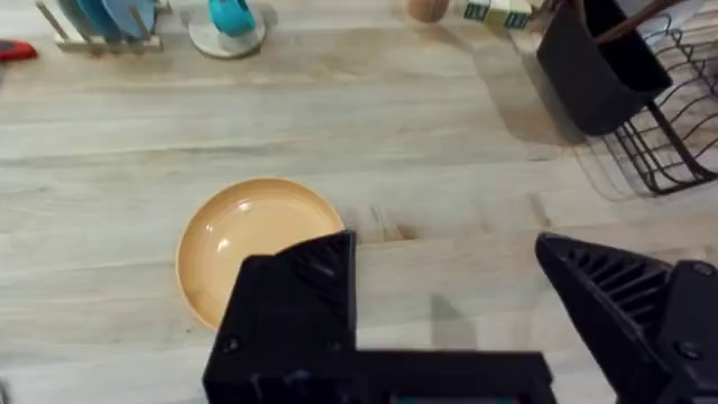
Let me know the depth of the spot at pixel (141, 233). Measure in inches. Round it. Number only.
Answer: 18
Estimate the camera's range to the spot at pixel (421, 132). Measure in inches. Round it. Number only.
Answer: 21
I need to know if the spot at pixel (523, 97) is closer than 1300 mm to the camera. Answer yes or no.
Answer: yes
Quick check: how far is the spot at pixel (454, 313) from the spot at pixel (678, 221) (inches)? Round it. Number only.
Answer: 12
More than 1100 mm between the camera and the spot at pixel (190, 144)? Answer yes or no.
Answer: no
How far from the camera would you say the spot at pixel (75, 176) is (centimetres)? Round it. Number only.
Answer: 47
